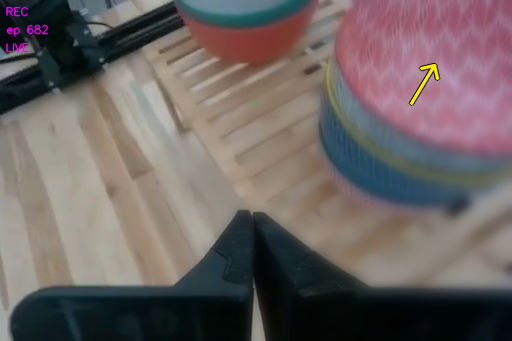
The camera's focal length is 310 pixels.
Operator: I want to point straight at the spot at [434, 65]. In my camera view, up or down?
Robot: Up
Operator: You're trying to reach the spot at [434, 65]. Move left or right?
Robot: Right
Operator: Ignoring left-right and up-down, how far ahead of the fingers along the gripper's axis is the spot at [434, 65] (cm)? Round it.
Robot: Roughly 6 cm
